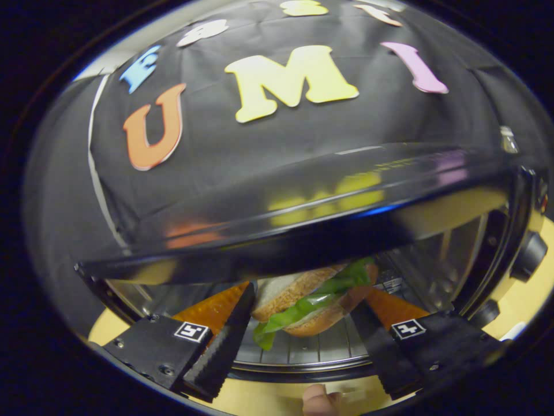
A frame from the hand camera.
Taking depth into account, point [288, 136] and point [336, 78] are 26.3cm apart.
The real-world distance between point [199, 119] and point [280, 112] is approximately 24.8cm.
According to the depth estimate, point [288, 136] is 47.1cm from the camera.
